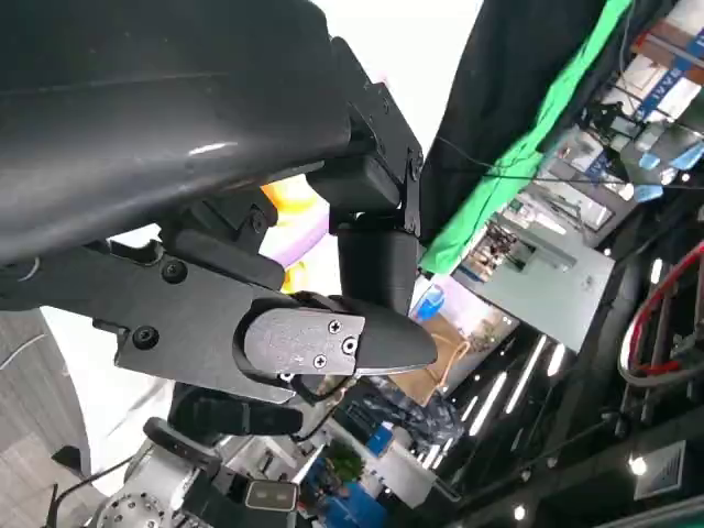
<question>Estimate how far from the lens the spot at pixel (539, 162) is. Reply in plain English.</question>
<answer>The spot at pixel (539, 162) is at a depth of 1282 mm.</answer>
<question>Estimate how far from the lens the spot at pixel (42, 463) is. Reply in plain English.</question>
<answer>The spot at pixel (42, 463) is at a depth of 1725 mm.</answer>
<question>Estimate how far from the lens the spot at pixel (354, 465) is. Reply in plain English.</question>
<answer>The spot at pixel (354, 465) is at a depth of 5211 mm.</answer>
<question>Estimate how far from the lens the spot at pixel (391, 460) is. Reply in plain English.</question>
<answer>The spot at pixel (391, 460) is at a depth of 5315 mm.</answer>
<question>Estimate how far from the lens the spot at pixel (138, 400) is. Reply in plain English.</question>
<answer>The spot at pixel (138, 400) is at a depth of 388 mm.</answer>
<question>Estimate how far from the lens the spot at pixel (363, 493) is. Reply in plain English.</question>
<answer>The spot at pixel (363, 493) is at a depth of 5224 mm.</answer>
